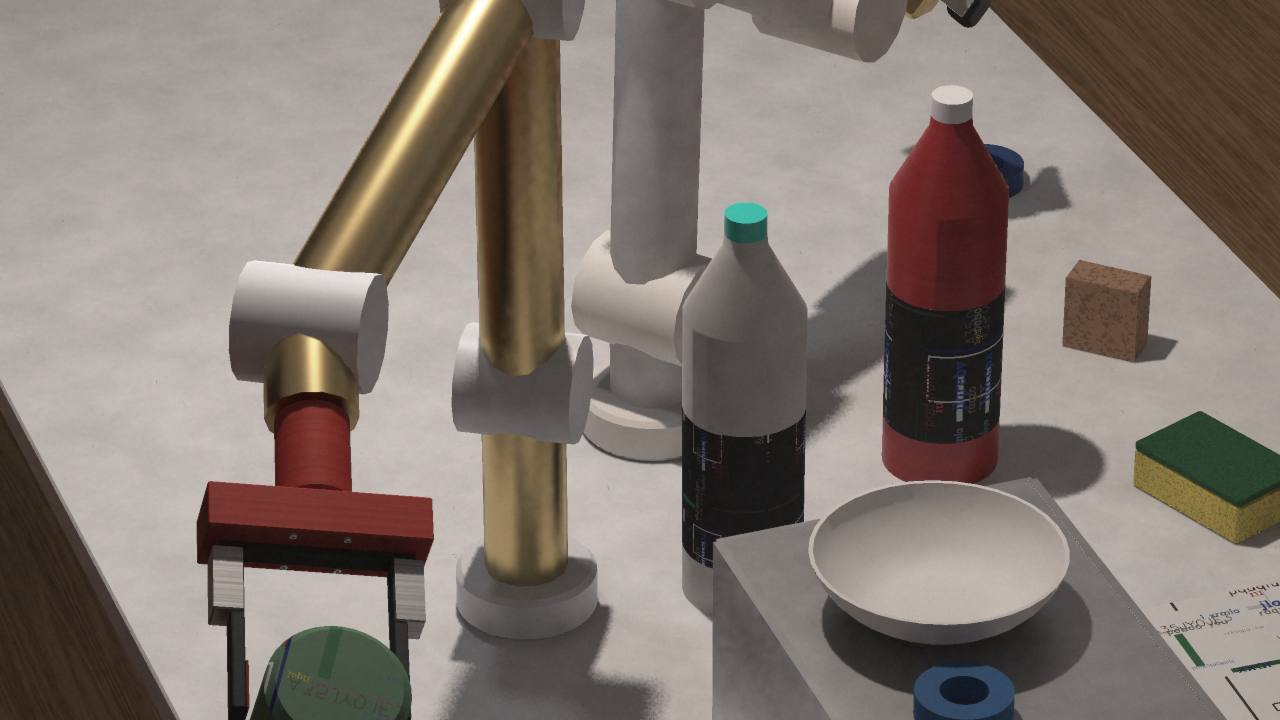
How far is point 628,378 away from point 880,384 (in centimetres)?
22.1

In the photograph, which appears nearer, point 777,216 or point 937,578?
point 937,578

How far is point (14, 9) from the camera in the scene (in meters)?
4.271

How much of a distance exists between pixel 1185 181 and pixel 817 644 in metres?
2.232

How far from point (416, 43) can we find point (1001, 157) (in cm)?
55.5

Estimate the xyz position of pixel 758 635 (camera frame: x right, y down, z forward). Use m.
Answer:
(0.079, 0.183, 3.183)

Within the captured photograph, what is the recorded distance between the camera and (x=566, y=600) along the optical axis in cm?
341.1

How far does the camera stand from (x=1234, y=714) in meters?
3.342

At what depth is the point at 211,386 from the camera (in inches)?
146.47

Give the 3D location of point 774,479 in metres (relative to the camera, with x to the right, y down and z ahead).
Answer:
(0.095, 0.085, 3.388)

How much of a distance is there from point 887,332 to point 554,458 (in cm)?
32.0

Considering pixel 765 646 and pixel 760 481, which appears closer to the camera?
pixel 765 646

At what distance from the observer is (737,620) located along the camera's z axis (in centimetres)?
322.2

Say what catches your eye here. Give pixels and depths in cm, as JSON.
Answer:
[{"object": "sponge", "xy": [1211, 475], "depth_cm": 353.4}]

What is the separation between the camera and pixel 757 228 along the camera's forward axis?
3.312m

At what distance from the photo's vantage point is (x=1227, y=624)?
3.436m

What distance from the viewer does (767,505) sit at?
11.145 ft

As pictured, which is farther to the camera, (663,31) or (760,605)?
(663,31)
